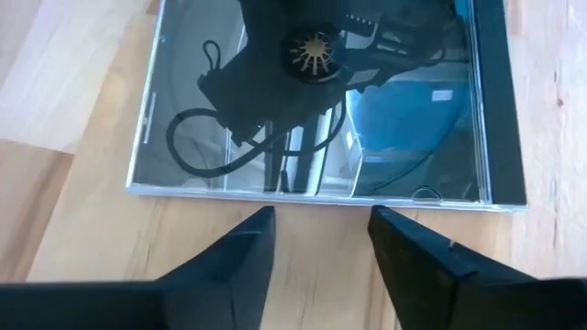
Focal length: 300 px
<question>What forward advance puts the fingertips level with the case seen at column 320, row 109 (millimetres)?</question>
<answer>15</answer>
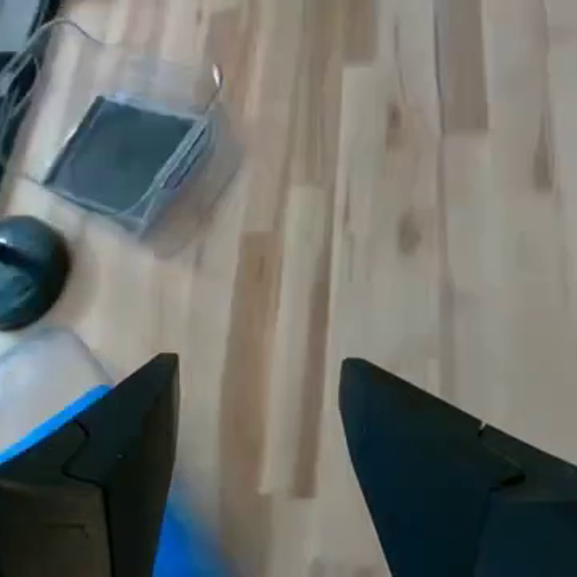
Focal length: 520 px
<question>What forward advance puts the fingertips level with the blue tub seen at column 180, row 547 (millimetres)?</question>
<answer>204</answer>
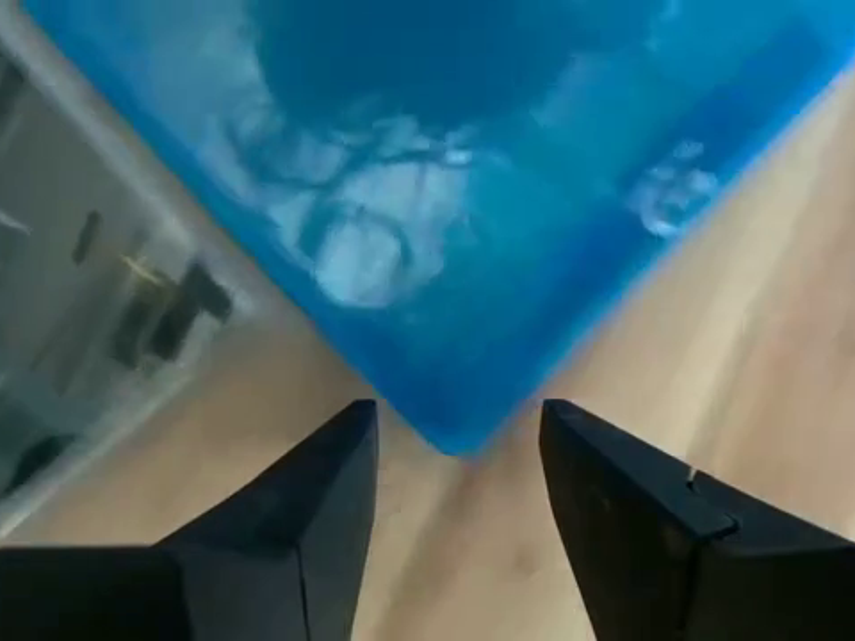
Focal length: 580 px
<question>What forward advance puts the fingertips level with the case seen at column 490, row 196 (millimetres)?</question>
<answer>28</answer>
